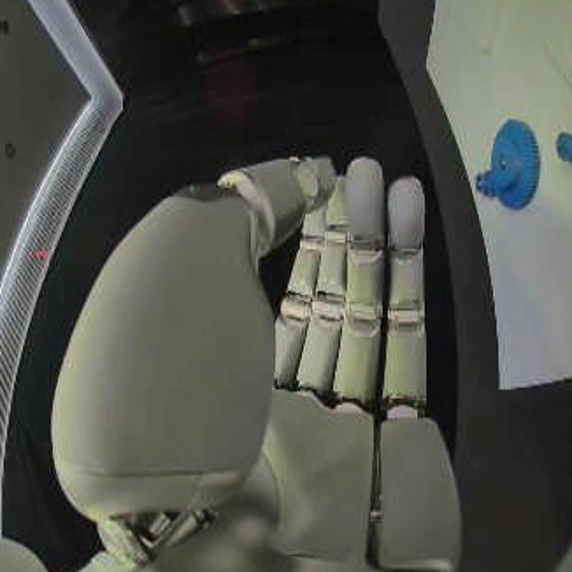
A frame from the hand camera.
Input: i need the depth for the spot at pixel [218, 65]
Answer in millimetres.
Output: About 1110 millimetres.
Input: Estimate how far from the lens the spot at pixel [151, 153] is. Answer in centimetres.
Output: About 102.0 centimetres.
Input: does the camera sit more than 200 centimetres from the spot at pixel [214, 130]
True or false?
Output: False.
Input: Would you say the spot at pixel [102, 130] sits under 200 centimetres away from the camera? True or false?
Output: True.
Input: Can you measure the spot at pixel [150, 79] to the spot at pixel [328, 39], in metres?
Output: About 1.241 metres.
